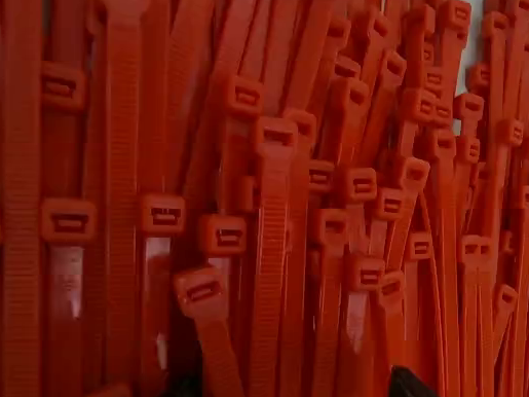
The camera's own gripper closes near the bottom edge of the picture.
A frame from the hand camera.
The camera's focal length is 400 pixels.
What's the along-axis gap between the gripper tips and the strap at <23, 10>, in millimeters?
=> 13 mm
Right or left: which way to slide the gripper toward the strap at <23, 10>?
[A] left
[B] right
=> [A]
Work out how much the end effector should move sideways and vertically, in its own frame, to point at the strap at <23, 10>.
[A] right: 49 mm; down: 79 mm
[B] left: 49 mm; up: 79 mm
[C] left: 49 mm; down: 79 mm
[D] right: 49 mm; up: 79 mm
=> [B]
